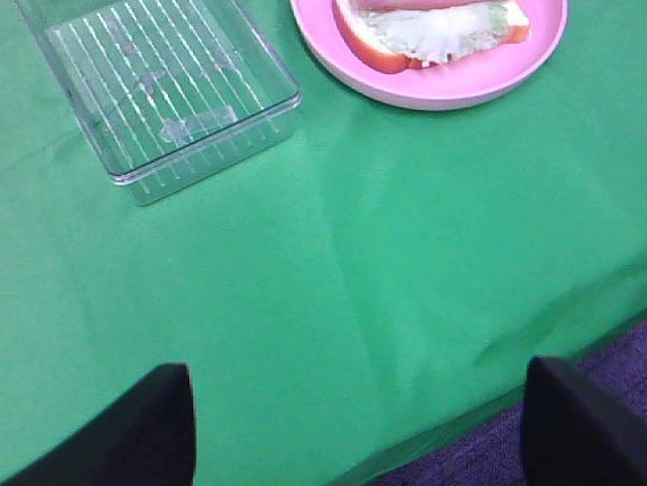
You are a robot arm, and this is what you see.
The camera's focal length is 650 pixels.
- Find the depth of the surface at [172, 99].
- 47.9cm.
- Depth estimate for the surface at [479, 122], please.
- 47.7cm.
- For the surface at [46, 460] and the surface at [240, 462], which is farther from the camera?
- The surface at [240, 462].
- distance camera the surface at [85, 323]
- 41.2cm.
